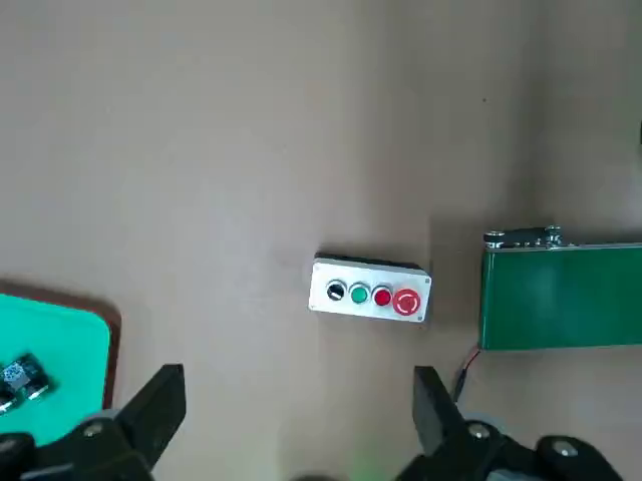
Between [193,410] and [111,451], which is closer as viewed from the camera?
[111,451]

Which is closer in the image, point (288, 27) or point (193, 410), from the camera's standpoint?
point (288, 27)

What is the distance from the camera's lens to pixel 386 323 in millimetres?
641

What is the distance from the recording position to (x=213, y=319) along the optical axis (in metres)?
0.637

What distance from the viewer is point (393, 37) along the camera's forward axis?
551mm

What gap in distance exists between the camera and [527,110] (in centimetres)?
57.3

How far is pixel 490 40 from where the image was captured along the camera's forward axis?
55.3 cm

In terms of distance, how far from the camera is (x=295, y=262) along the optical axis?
61.8 cm

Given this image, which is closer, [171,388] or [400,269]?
[171,388]

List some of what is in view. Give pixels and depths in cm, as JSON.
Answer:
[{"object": "control box", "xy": [371, 292], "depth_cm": 55.4}]

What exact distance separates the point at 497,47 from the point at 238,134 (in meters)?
0.396

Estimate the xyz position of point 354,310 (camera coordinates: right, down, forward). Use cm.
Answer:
(4.6, 9.2, 55.8)

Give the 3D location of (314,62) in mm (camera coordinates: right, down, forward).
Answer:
(-12, -264, 557)

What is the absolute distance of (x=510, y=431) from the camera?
684mm

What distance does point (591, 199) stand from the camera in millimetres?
601

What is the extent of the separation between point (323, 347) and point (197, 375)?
22.0cm

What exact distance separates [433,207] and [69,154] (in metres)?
0.559

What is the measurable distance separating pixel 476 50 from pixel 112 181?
22.57 inches
